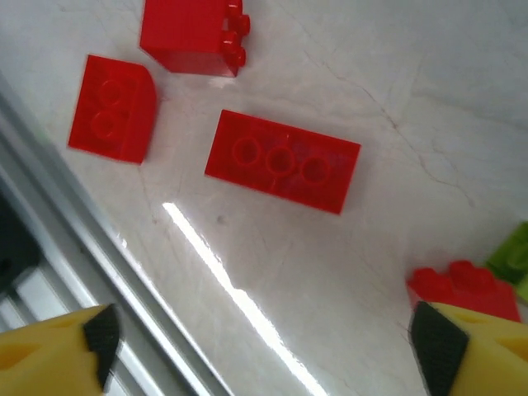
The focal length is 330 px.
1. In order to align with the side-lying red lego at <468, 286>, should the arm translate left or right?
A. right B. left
A.
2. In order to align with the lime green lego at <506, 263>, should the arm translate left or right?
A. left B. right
B.
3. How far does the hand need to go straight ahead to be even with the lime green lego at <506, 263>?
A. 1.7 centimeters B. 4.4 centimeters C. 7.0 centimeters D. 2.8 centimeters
B.
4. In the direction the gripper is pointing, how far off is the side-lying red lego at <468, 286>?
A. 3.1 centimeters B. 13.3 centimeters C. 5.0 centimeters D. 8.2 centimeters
A.
